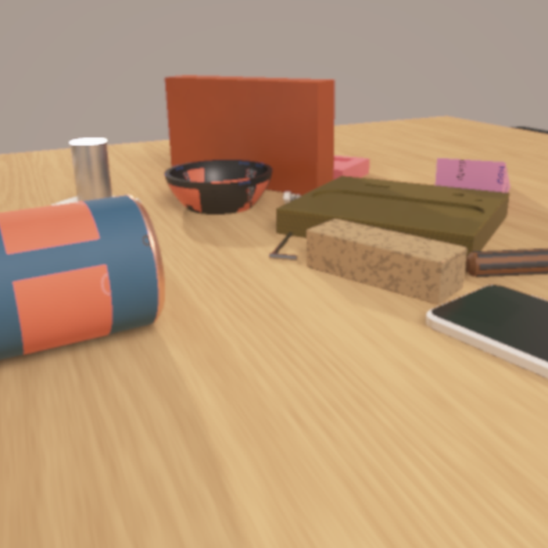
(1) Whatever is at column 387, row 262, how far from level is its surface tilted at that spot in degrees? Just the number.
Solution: 90
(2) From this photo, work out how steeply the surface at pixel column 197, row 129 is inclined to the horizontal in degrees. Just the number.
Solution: 90
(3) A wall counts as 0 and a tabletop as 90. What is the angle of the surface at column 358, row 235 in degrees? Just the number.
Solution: 88
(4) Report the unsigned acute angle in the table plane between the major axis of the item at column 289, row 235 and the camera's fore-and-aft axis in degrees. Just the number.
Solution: 17
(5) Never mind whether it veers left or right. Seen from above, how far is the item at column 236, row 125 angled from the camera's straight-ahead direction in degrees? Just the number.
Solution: 56
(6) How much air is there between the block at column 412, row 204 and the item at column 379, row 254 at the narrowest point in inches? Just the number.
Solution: 1
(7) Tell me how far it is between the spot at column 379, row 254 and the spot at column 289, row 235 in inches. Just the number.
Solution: 5
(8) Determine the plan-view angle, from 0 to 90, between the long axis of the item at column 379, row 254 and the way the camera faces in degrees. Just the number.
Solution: 48
